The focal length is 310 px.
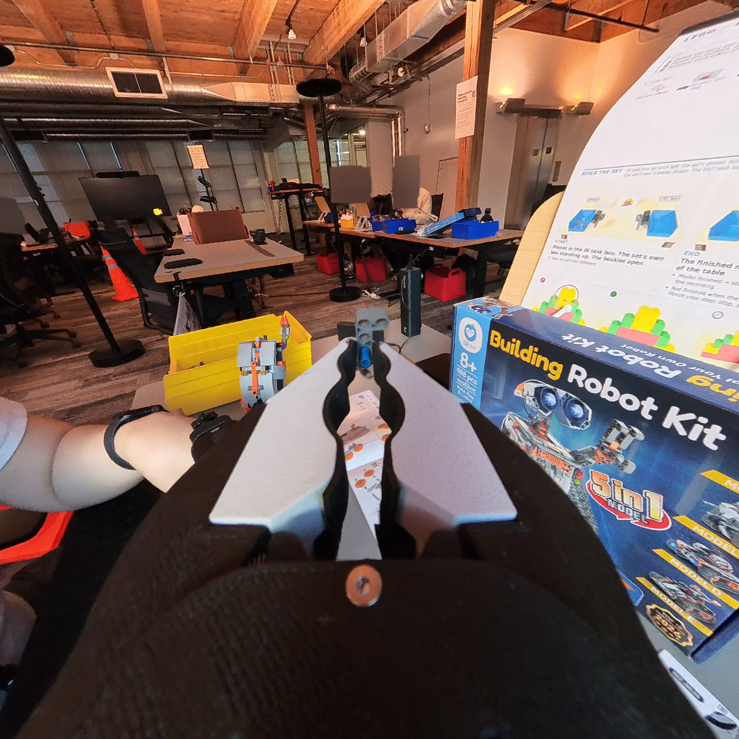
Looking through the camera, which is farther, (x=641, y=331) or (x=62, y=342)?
(x=62, y=342)

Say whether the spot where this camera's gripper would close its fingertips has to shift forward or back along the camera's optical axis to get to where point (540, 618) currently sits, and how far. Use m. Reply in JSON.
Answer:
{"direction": "back", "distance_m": 0.107}

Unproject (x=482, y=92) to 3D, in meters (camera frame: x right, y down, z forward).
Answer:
(1.064, -2.617, 2.930)

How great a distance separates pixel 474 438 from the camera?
8.3 cm

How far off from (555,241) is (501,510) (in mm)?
444

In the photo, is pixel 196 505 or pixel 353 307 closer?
pixel 196 505

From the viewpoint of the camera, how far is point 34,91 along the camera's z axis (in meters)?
4.301

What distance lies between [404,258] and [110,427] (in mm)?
3396

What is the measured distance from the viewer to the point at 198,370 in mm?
571

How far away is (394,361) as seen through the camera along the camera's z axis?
0.115 meters

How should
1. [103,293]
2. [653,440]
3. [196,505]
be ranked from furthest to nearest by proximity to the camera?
[103,293]
[653,440]
[196,505]

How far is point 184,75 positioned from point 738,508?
750.0cm

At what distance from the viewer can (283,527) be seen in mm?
64

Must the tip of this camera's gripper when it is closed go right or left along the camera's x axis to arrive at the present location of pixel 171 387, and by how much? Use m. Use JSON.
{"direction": "left", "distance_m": 0.360}

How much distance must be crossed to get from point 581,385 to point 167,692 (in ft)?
1.035

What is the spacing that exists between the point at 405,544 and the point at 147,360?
2.878 meters

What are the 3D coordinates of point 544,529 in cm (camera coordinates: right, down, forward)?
(3.5, 3.2, 6.2)

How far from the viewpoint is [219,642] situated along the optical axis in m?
0.044

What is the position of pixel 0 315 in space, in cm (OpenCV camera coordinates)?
(-296.7, -43.2, 249.6)

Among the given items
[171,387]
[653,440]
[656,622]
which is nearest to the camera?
[653,440]

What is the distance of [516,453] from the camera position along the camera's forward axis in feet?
0.257

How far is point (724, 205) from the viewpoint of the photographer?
0.911ft

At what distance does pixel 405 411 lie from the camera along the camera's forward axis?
0.093m

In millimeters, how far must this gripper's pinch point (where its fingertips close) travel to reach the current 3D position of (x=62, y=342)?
4190

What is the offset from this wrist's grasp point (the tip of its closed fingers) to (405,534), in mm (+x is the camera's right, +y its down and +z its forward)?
(42, 199, 196)

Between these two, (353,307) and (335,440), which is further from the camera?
(353,307)

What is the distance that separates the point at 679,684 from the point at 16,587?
2.565 feet
